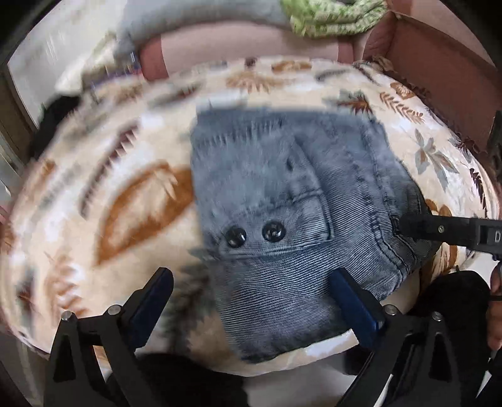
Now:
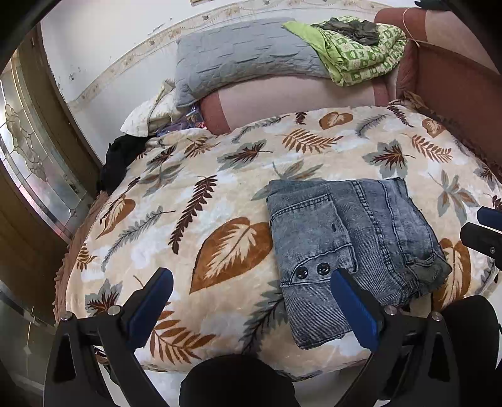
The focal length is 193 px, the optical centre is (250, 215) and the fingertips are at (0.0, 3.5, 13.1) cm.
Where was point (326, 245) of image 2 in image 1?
[277, 191]
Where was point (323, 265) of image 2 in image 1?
[274, 226]
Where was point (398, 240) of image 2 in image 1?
[384, 196]
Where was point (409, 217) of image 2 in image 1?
[394, 167]
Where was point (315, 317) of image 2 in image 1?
[264, 318]
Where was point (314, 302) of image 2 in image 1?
[260, 290]
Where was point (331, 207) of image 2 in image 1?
[285, 135]
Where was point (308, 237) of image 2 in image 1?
[247, 177]
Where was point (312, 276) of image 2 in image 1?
[254, 243]
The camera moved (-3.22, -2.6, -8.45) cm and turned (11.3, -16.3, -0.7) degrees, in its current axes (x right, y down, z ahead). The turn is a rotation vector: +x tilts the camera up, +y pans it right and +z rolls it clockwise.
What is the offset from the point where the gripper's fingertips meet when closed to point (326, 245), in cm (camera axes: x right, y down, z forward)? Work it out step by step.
In image 1: (277, 191)
Lens distortion: too large to triangulate
Estimated depth ~ 20.7 cm
Right of the camera ~ 8.7 cm
Down from the camera ~ 3.4 cm
Offset = (right, down, depth) - fingertips = (8.7, 3.4, 20.7) - (0.0, 3.5, 13.1) = (8.7, -0.1, 7.6) cm
Would closing now pinch that exact spot? no
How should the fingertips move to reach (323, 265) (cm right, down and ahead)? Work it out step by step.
In image 1: (274, 226)
Lens distortion: too large to triangulate
Estimated depth ~ 19.1 cm
Right of the camera ~ 7.9 cm
Down from the camera ~ 5.4 cm
Offset = (right, down, depth) - fingertips = (7.9, 5.4, 19.1) - (0.0, 3.5, 13.1) = (7.9, 1.9, 6.0) cm
Would closing now pinch that exact spot? no
